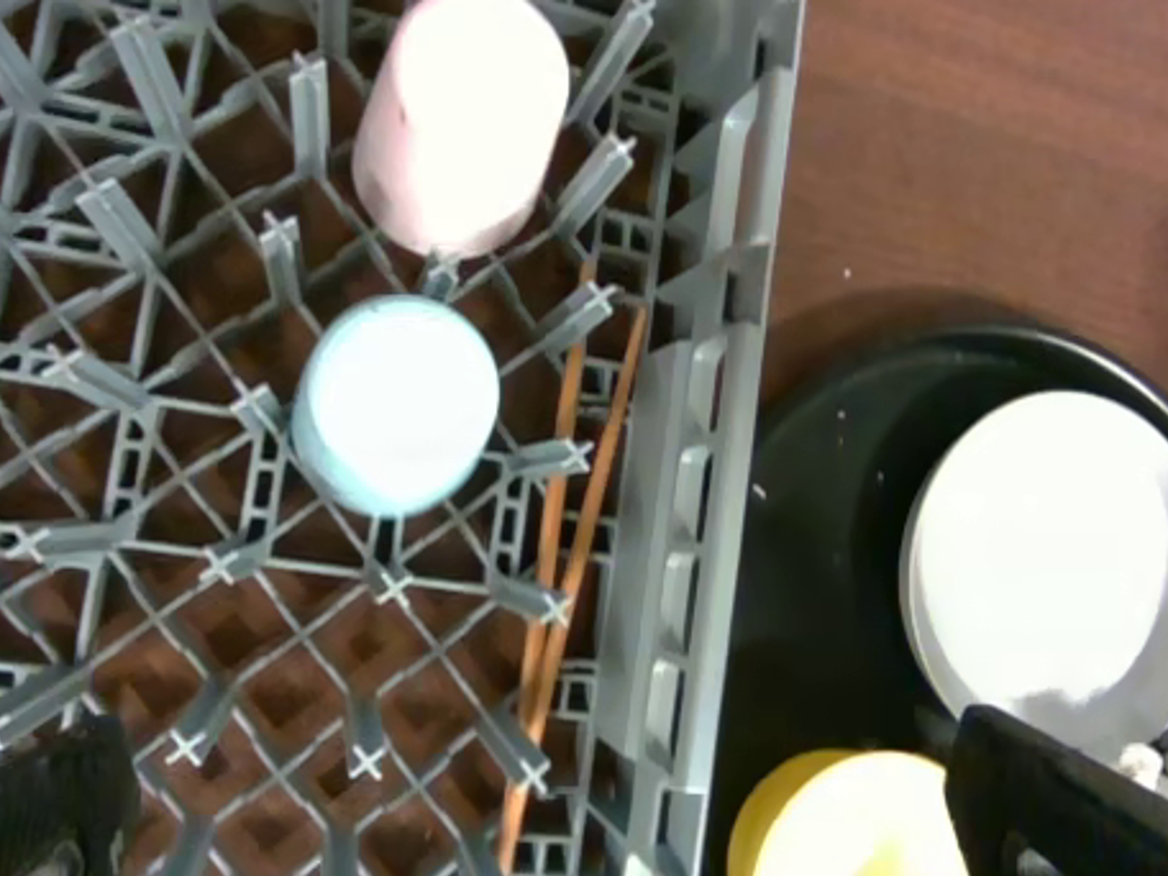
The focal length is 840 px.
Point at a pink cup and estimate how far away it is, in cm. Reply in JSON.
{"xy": [464, 106], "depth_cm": 25.8}
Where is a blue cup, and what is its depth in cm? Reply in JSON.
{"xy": [398, 405], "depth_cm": 24.7}
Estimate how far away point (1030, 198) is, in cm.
45.1
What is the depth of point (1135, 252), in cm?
46.6
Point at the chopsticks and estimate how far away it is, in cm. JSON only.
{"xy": [585, 546], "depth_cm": 34.9}
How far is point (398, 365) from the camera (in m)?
0.247
